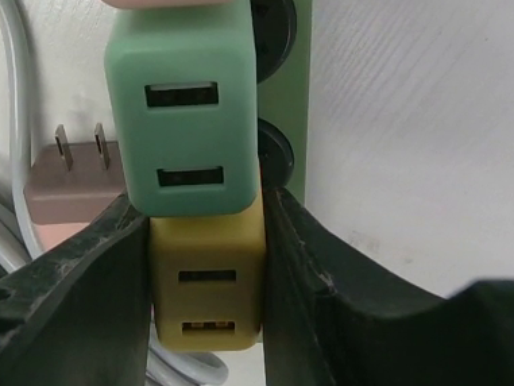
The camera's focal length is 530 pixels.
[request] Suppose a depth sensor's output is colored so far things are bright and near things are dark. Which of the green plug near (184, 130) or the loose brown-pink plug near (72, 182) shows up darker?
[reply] The green plug
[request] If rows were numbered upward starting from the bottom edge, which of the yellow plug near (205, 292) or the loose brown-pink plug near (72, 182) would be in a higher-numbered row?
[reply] The loose brown-pink plug
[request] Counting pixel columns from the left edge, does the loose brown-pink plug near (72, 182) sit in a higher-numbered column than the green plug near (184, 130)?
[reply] No
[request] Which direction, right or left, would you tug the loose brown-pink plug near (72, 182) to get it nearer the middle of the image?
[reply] Right
